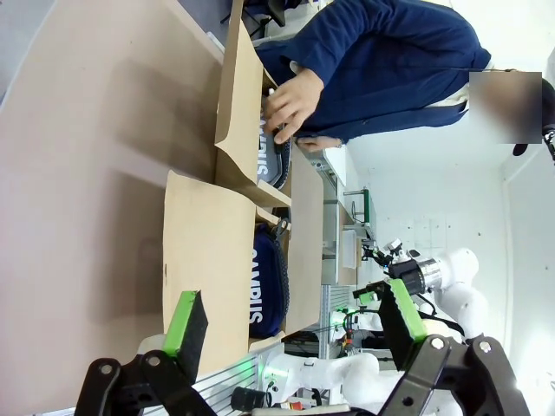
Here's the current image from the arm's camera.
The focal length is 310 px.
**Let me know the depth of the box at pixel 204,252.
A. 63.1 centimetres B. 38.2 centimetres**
B. 38.2 centimetres

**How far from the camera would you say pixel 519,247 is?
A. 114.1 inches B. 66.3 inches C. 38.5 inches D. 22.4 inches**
A. 114.1 inches

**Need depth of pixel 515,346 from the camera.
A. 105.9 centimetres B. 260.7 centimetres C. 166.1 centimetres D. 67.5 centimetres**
B. 260.7 centimetres

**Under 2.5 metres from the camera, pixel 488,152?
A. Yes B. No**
B. No

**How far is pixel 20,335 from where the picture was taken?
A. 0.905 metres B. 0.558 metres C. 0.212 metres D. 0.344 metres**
C. 0.212 metres

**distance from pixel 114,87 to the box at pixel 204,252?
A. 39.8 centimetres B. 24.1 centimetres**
B. 24.1 centimetres

